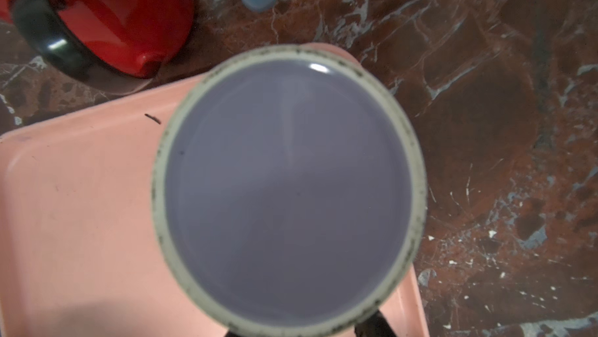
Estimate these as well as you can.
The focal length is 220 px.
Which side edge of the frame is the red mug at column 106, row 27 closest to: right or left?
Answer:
Left
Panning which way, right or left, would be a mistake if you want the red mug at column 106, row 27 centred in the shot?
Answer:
Right
